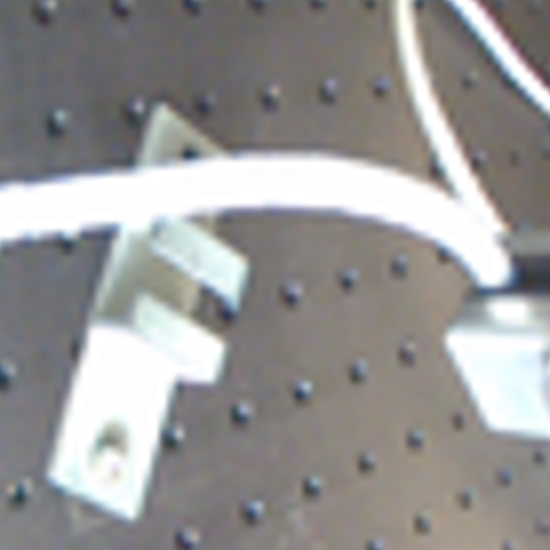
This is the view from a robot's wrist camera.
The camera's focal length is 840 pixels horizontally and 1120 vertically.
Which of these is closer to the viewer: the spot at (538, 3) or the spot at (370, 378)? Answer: the spot at (370, 378)
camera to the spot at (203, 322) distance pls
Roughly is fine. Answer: 26 cm
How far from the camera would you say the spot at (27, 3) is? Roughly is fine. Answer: 23 cm
